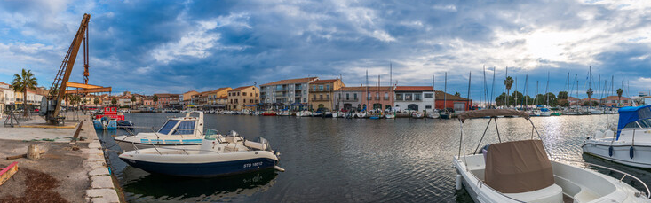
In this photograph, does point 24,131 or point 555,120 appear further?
point 555,120

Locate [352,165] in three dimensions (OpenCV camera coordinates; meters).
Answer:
(1.40, 3.29, 14.28)

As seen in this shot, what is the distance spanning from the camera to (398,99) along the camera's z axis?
72479mm

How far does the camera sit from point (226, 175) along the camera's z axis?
37.1 feet

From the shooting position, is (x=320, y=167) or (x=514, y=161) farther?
(x=320, y=167)

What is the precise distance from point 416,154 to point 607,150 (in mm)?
9484

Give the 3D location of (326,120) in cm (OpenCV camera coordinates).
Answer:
(29, 373, 5543)

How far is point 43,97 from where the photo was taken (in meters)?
24.8

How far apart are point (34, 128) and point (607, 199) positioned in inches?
1176

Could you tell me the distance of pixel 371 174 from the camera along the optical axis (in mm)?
12529

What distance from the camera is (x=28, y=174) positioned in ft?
25.6

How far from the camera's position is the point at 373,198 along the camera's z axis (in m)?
9.49

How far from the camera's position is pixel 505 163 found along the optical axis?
6997mm

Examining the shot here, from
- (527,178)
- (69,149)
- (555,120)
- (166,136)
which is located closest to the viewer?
(527,178)

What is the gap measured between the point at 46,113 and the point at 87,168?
76.8 feet

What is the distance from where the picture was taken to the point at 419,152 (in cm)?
1755

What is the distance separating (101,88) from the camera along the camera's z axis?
98.0 ft

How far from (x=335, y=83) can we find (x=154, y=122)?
45559 mm

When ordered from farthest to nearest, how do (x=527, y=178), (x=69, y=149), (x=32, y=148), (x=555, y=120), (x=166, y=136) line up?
(x=555, y=120) → (x=166, y=136) → (x=69, y=149) → (x=32, y=148) → (x=527, y=178)

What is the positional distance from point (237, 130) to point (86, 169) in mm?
26220

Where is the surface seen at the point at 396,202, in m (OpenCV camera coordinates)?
(2.35, 3.33, 9.09)

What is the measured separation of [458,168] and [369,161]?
638cm

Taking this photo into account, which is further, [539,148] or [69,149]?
[69,149]
